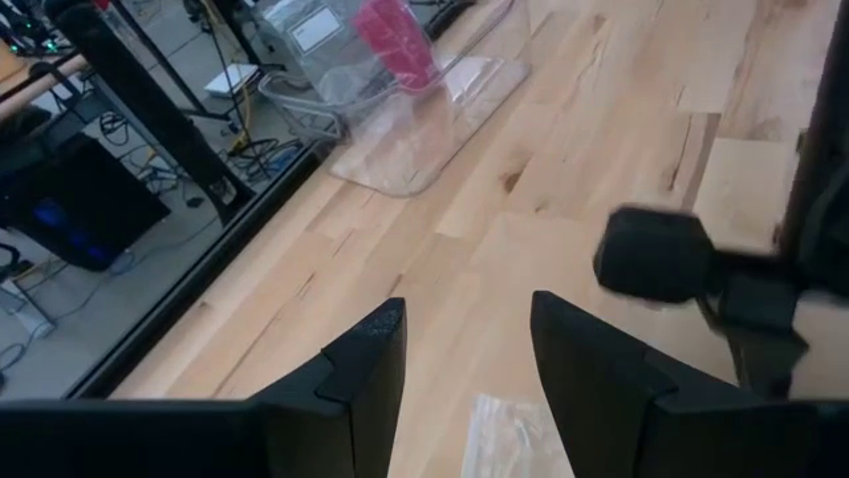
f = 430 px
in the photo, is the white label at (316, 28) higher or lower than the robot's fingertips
Higher.
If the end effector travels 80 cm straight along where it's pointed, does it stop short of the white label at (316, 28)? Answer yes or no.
No.
